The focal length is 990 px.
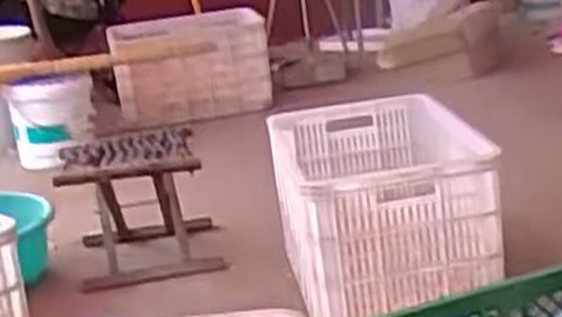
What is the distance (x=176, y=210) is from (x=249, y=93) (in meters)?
0.869

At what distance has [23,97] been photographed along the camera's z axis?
251.3cm

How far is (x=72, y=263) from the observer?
81.05 inches

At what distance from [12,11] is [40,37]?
11.8cm

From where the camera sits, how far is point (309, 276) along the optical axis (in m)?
1.692

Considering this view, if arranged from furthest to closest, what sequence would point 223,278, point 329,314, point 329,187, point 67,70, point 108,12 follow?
point 108,12 → point 67,70 → point 223,278 → point 329,314 → point 329,187

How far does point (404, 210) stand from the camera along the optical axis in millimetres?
1605

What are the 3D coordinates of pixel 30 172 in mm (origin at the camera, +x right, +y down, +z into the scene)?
(-643, 35, 2571)

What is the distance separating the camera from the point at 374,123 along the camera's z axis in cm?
194.5

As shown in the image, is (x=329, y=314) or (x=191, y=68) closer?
(x=329, y=314)

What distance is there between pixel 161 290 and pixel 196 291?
70 millimetres

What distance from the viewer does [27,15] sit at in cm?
269.0

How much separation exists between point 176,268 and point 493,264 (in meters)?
0.641

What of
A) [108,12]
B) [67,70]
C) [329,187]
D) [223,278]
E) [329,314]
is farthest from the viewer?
[108,12]

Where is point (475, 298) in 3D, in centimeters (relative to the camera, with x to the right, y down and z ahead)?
(26.1, 18.8, 132.4)

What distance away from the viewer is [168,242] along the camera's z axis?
2.071m

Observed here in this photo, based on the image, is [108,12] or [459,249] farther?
[108,12]

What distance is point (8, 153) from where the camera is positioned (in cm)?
261.1

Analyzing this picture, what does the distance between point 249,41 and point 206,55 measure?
228mm

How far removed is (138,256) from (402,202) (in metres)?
0.674

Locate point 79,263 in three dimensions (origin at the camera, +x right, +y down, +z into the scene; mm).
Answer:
(-410, 213, 2032)

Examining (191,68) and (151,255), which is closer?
(151,255)

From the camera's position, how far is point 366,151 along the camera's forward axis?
1996 mm
